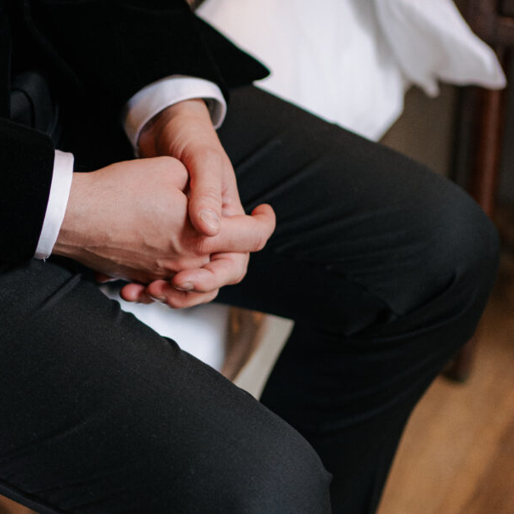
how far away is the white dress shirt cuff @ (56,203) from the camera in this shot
0.895 meters
